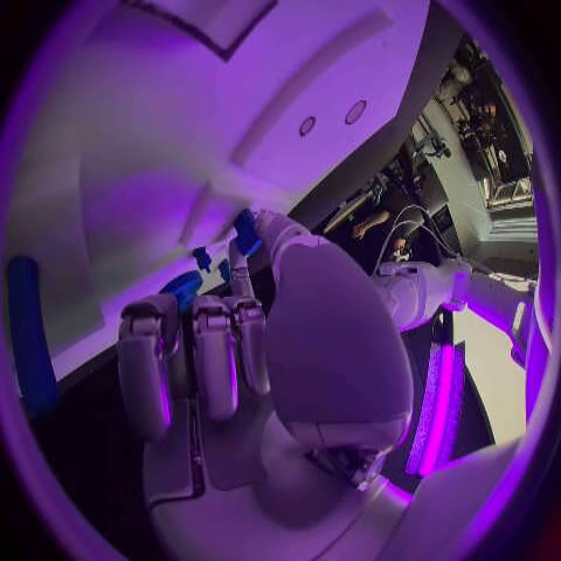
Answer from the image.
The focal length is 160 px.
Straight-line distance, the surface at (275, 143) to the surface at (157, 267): 11.5 cm.
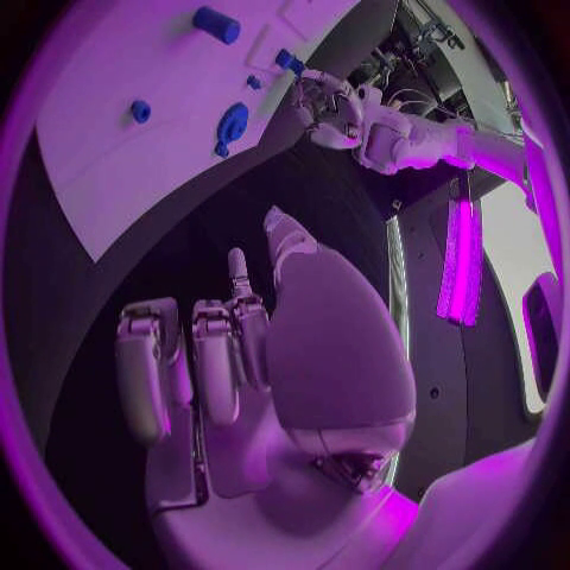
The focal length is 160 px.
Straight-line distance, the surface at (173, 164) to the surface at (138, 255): 15.6 cm.
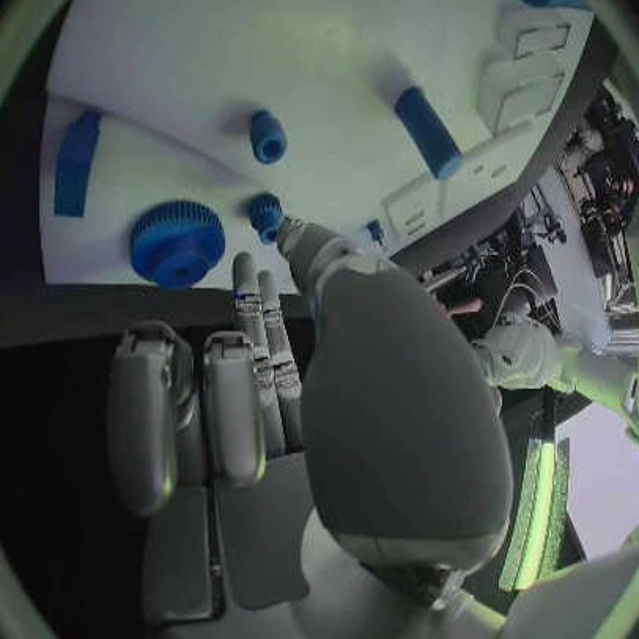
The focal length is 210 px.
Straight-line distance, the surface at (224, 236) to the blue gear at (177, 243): 3.3 cm.
